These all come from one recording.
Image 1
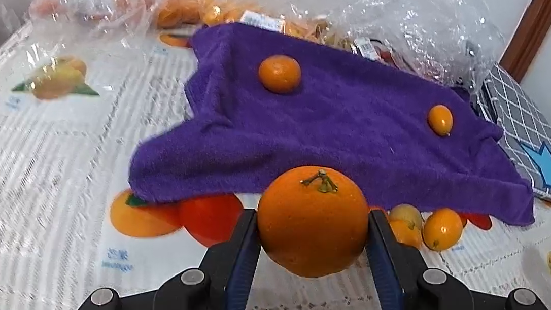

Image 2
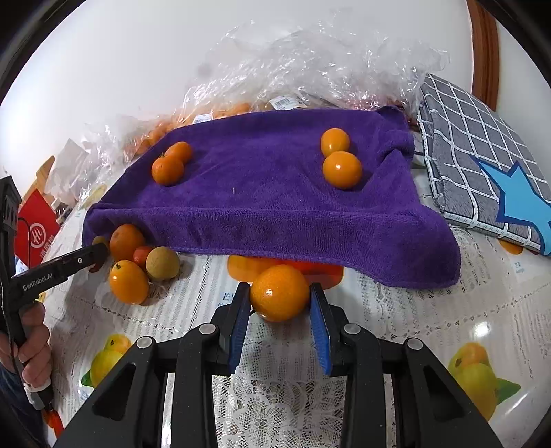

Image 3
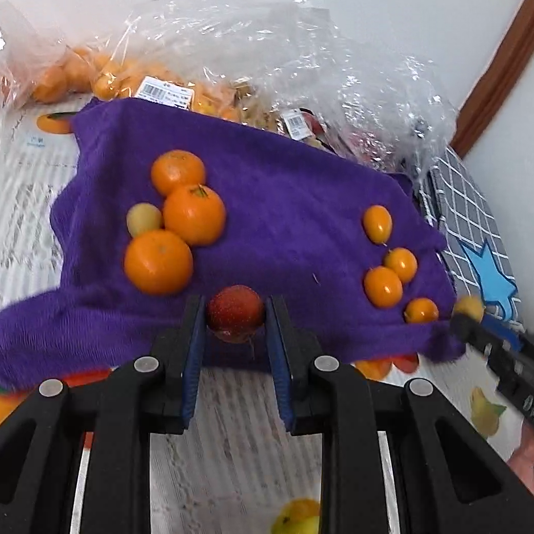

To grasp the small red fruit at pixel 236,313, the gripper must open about 2cm.
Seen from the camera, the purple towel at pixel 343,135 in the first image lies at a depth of 29cm.
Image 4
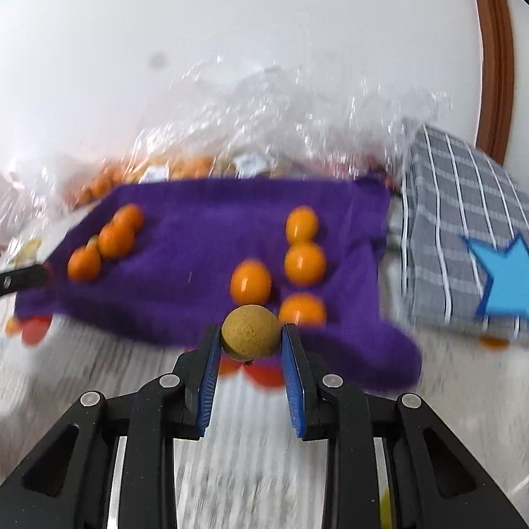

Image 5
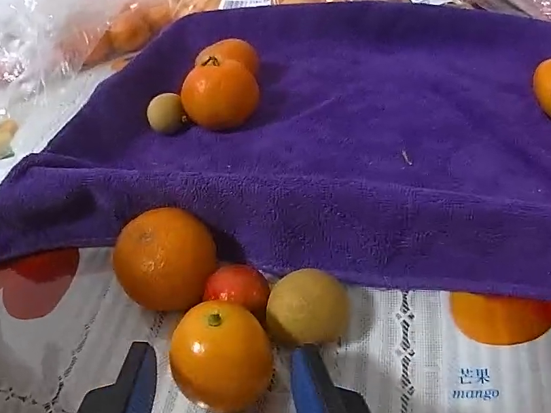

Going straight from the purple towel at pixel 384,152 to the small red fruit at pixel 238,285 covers 10cm.
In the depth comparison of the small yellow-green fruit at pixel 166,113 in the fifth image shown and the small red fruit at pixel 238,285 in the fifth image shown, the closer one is the small red fruit.
